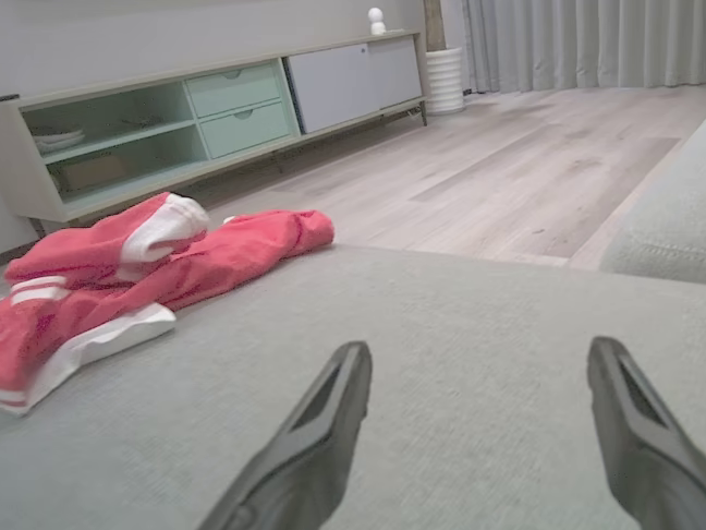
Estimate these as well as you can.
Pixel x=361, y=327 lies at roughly 349 millimetres from the camera.
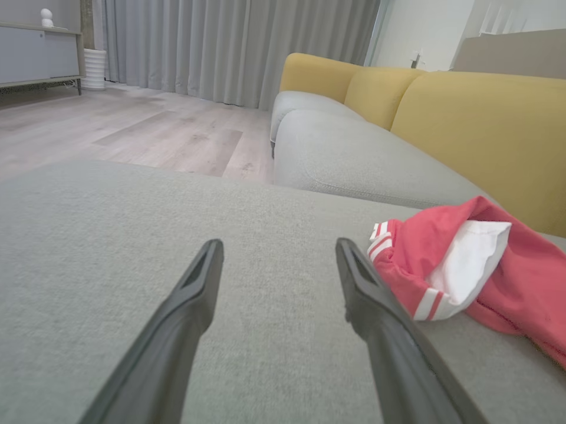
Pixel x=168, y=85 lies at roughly 3537 millimetres from the camera.
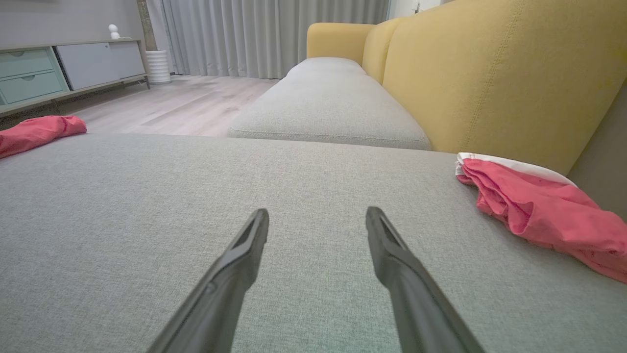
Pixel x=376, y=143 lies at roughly 608 millimetres from the camera.
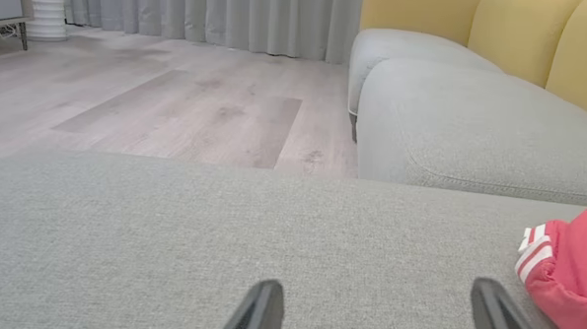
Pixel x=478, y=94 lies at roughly 1072 millimetres from the camera.
